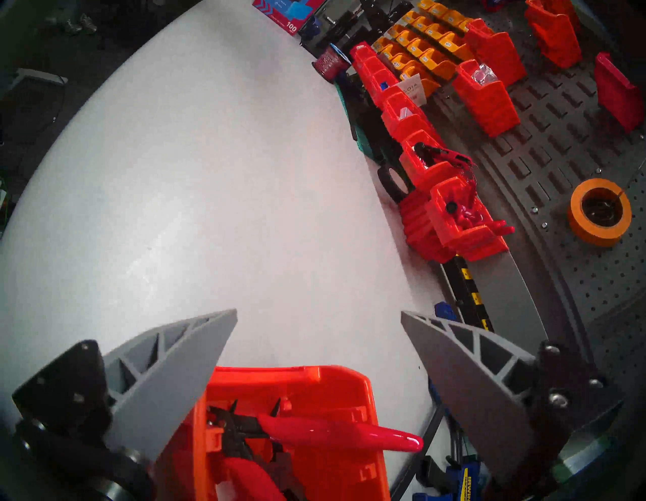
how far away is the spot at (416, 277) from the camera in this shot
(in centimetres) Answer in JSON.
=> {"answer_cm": 46.1}
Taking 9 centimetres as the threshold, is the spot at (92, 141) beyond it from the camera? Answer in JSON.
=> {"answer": true}
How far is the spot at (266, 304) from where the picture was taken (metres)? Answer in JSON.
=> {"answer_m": 0.210}
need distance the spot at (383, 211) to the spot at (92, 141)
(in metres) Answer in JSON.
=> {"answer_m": 0.466}
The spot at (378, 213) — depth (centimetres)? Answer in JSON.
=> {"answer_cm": 48.2}
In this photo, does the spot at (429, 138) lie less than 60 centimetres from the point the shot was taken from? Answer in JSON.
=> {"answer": true}
